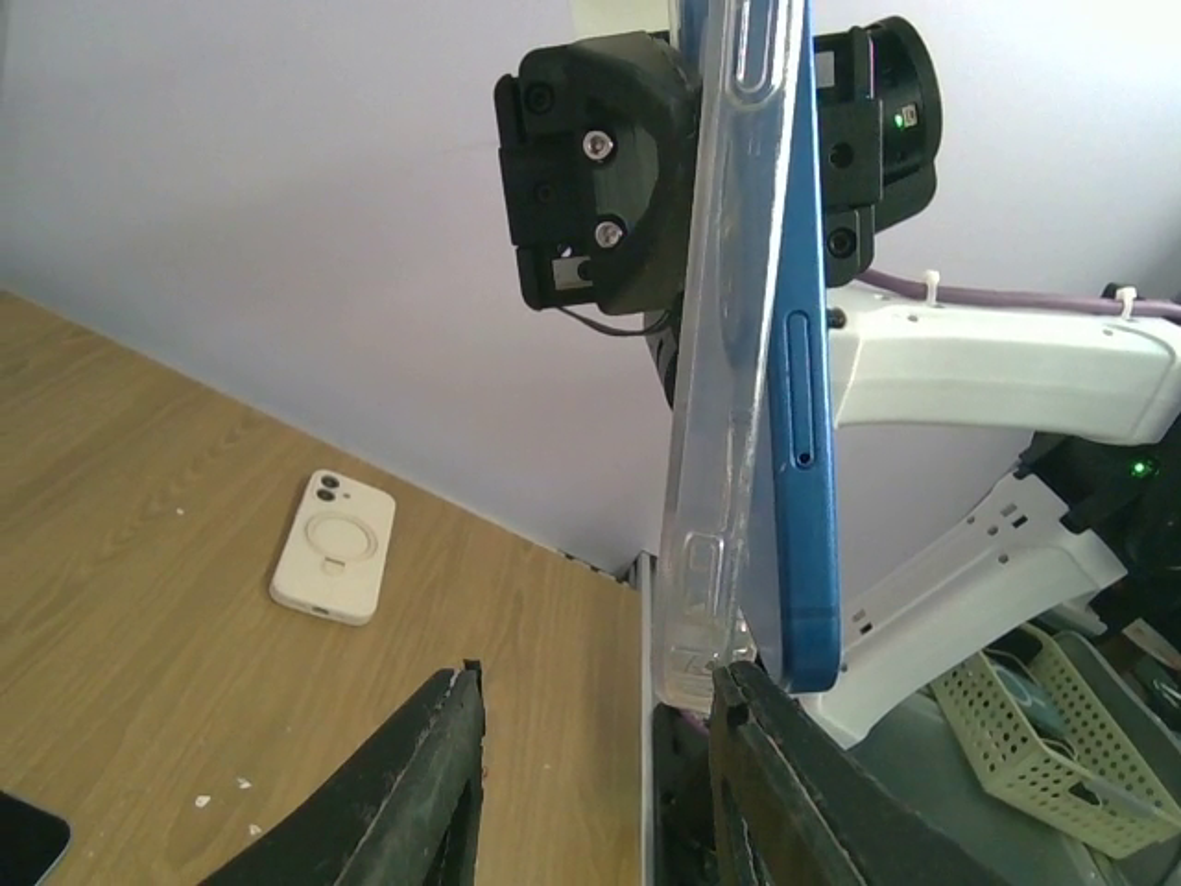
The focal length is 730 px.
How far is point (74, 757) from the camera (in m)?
0.367
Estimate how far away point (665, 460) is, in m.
0.738
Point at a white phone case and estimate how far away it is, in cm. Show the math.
Position in the image: (329, 567)
Opposite edges: (290, 532), (384, 563)
Size in pixels = √((384 − 290)² + (563 − 532)²) = 99 px
Actual size ≈ 7.5 cm
Depth = focal length × actual size ÷ size in pixels = 730 × 7.5 ÷ 99 = 55.3 cm
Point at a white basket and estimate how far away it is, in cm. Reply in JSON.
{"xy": [1121, 811], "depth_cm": 72.2}
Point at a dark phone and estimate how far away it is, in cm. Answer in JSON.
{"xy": [34, 838], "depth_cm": 32.7}
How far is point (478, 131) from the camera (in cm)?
60.1
